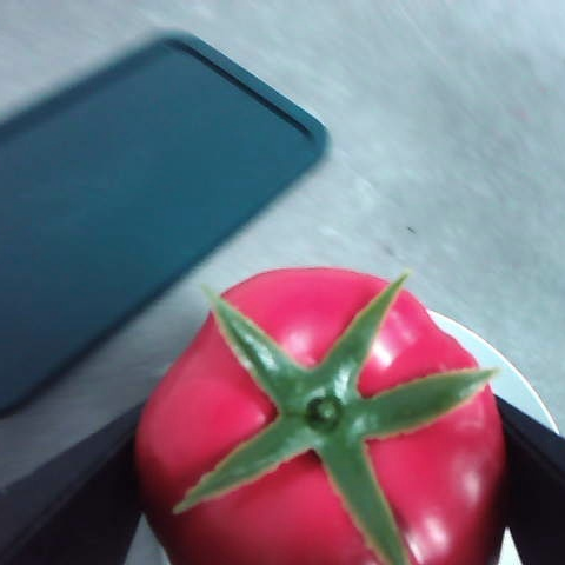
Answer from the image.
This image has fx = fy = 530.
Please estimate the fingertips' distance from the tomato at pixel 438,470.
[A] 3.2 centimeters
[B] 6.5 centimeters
A
